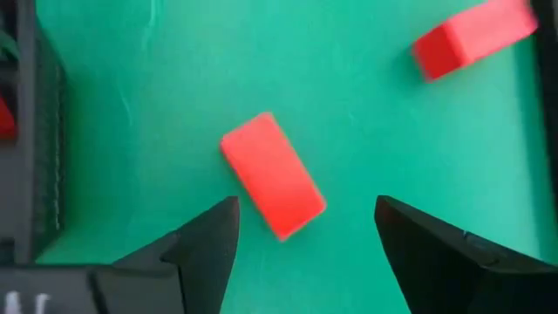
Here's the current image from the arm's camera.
[request] Would you need to slide right to line up with the pink-red bar block @ <258, 151>?
[a] Yes [b] No
[reply] [b] No
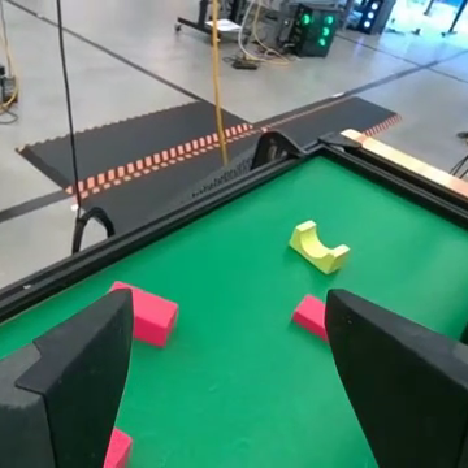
[request] Would you need to slide right to line up with the salmon-red bar @ <156, 311>?
[a] No [b] Yes
[reply] [a] No
